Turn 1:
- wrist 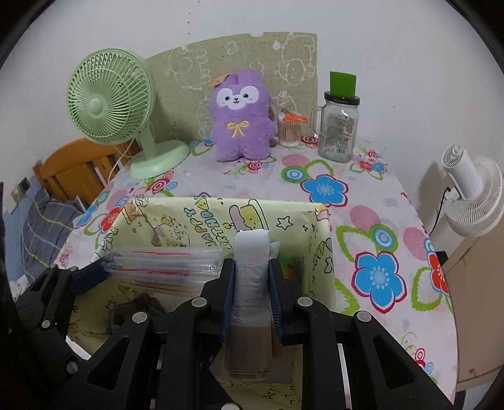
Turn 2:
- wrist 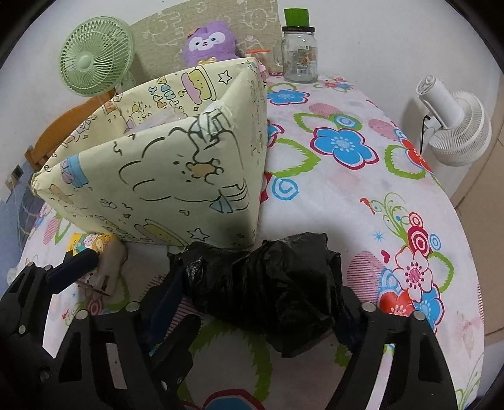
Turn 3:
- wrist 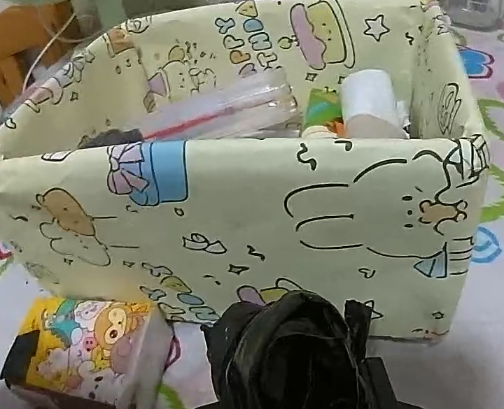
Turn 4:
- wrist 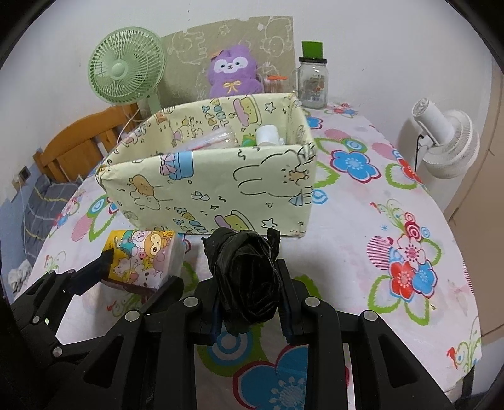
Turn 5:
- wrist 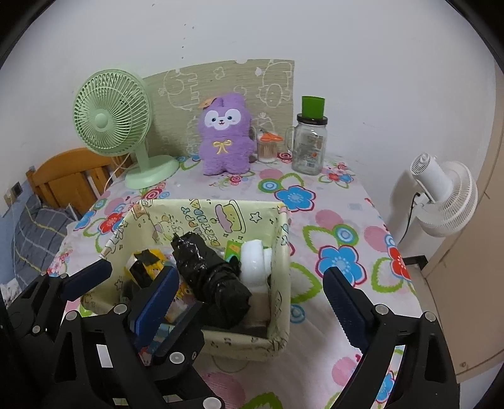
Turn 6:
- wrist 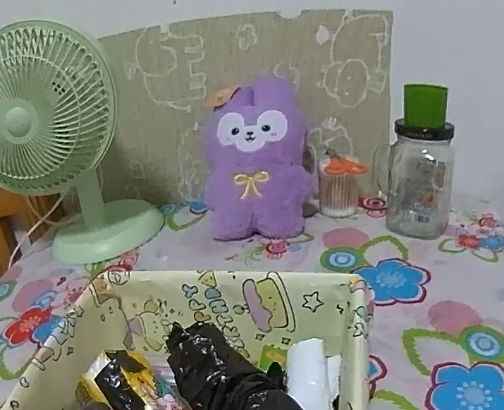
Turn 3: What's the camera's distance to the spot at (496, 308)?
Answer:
16.5 cm.
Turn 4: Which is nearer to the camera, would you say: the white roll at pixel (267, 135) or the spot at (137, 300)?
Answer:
The spot at (137, 300).
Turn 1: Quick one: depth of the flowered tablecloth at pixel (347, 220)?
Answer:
25.9 cm.
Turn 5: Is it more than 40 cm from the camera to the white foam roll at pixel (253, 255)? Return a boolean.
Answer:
False
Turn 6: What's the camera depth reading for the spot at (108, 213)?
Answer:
64.3 cm.
